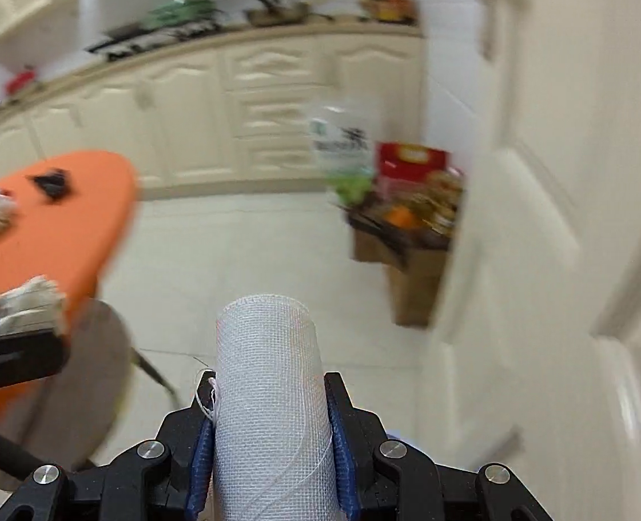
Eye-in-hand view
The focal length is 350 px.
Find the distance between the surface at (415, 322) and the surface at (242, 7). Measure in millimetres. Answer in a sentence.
The Euclidean distance from the surface at (415, 322) to the surface at (242, 7) measures 1826 millimetres.
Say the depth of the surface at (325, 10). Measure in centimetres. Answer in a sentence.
The surface at (325, 10) appears at a camera distance of 157.9 centimetres.
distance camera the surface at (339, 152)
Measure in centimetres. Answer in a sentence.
The surface at (339, 152) is at a depth of 143.5 centimetres.
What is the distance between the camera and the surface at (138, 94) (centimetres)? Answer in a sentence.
The estimated depth of the surface at (138, 94) from the camera is 139.4 centimetres.
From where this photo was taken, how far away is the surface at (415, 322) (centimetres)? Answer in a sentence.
Relative to the camera, the surface at (415, 322) sits at a depth of 105.4 centimetres.
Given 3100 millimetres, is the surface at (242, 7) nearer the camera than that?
yes
